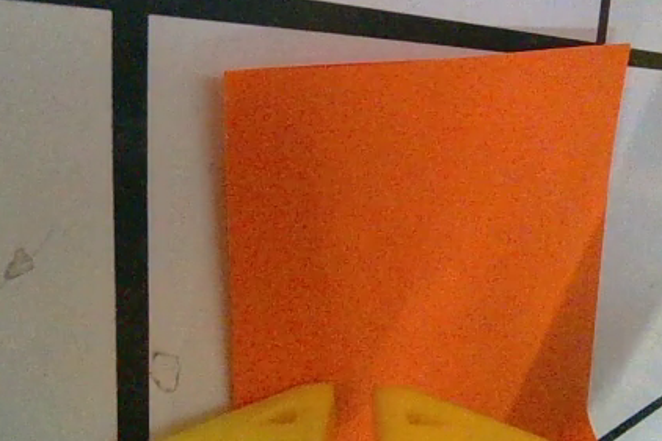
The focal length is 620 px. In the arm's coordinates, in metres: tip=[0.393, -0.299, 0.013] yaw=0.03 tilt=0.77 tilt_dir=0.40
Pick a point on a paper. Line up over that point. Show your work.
Paper: at (422, 215)
Going straight down, the gripper lands at: (340, 407)
Offset right in the picture: about 0.017 m
Offset up in the picture: about 0.028 m
Picture right, in the arm's axes = (cos(yaw), sin(yaw)) = (cos(0.03), sin(0.03)) = (1.000, 0.030)
Picture up, in the arm's axes = (-sin(yaw), cos(yaw)) = (-0.030, 1.000)
Move = offset right * picture right + offset up * picture up = 0.017 * (1.000, 0.030) + 0.028 * (-0.030, 1.000) = (0.016, 0.029) m
Goal = tip + move = (0.393, -0.299) + (0.016, 0.029) = (0.409, -0.270) m
Distance to move = sqrt(0.016^2 + 0.029^2) = 0.033 m
Already lined up (within 0.02 m)? 0.033 >= 0.02, so no
